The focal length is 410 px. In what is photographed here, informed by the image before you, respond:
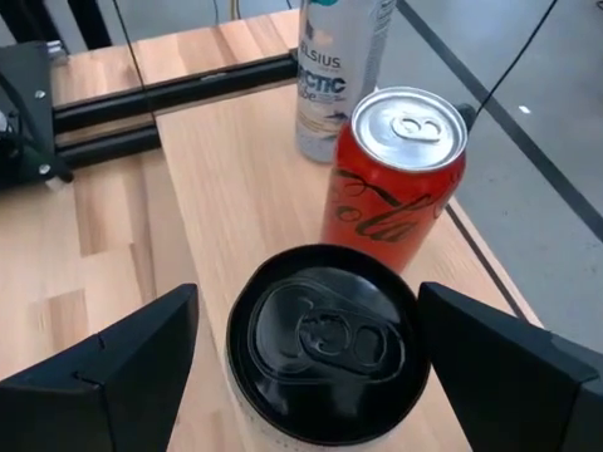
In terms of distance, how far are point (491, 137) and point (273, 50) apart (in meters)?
1.337

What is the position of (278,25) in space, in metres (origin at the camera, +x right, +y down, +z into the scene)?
(-0.030, -0.255, 0.517)

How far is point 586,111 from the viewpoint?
1.679m

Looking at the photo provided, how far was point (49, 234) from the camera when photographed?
34.8 cm

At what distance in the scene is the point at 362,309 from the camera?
11.6 centimetres

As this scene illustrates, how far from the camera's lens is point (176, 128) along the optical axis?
359mm

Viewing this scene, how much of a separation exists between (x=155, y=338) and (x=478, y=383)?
0.064 metres

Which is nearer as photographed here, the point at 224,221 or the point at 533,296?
the point at 224,221

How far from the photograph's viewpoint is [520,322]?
0.273 feet

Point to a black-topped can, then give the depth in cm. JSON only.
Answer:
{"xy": [329, 345], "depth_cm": 11.0}

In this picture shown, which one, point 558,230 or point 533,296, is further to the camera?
point 558,230

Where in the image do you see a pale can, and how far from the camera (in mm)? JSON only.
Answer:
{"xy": [341, 57], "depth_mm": 253}

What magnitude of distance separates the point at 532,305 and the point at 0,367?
51.65 inches

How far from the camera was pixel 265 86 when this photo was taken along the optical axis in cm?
45.8

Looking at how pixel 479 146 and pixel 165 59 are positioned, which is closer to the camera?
pixel 165 59

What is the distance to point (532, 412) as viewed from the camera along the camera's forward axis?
2.71 inches

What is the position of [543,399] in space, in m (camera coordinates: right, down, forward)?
(0.038, 0.028, 0.066)

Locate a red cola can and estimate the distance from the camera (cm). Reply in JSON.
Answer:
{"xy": [393, 170], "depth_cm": 18.9}

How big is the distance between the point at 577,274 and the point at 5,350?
1467 mm

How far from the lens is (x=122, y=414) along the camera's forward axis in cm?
6.4
